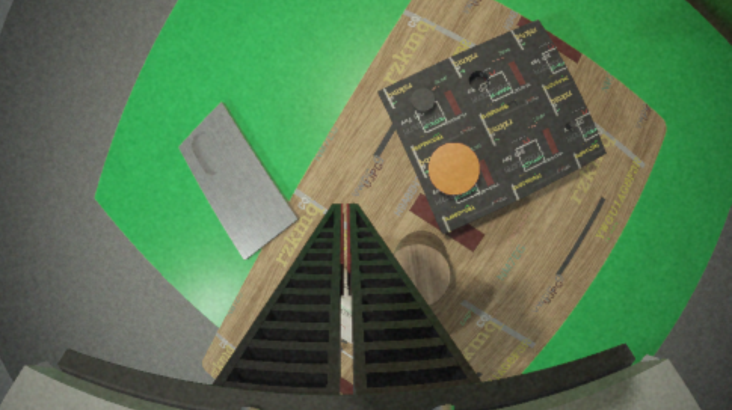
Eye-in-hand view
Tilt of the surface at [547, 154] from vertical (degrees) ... 90°
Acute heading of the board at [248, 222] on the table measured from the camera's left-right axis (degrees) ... 53°
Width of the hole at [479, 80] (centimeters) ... 2 centimeters
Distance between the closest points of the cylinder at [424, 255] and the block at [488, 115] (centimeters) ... 1 centimeter
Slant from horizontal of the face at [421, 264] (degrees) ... 0°
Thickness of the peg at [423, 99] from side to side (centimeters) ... 2 centimeters
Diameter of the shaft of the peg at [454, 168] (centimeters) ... 4 centimeters
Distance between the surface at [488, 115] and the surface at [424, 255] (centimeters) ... 14 centimeters
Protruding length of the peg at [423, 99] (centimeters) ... 1 centimeter
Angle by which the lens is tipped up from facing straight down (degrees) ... 12°
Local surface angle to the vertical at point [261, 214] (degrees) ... 90°
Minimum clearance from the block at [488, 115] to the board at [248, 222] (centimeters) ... 14 centimeters
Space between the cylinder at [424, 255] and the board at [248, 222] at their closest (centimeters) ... 11 centimeters
